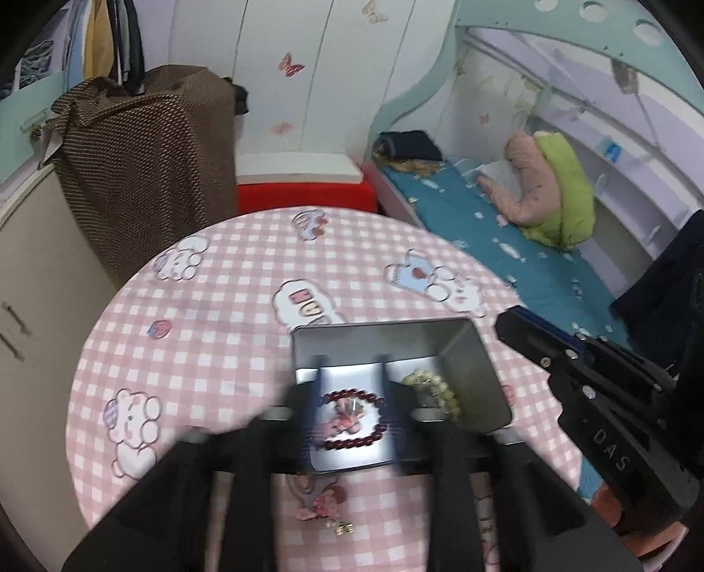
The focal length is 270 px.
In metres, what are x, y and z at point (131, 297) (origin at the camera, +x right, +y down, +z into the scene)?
(-0.247, 0.003, 0.229)

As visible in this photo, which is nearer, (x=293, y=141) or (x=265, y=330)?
(x=265, y=330)

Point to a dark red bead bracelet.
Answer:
(352, 418)

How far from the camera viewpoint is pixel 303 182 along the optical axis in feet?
3.901

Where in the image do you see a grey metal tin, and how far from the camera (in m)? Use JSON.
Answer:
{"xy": [473, 379], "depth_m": 0.204}

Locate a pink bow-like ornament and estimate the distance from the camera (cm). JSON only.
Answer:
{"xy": [326, 506], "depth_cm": 15.1}

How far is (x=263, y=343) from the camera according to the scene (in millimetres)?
237

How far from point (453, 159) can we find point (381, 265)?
1618 millimetres

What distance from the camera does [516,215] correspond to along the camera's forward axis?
1170mm

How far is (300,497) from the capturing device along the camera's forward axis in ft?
0.513

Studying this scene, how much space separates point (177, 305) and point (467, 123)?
1.848 meters

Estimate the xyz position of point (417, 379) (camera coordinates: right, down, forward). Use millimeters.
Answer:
(58, 77, 233)

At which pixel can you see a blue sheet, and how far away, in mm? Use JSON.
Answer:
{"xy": [506, 238], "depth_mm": 1105}

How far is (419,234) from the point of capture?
15.88 inches

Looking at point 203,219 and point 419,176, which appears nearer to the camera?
point 203,219

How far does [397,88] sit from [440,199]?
27.91 inches

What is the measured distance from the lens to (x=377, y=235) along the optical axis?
0.379 m

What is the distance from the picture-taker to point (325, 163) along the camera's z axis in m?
1.298

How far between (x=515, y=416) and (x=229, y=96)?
3.758ft

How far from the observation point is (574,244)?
1.128m

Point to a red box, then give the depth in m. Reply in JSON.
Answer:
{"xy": [304, 192], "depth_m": 1.182}

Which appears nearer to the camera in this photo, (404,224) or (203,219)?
(404,224)

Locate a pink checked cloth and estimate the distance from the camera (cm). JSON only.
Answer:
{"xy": [220, 308], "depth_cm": 25.0}
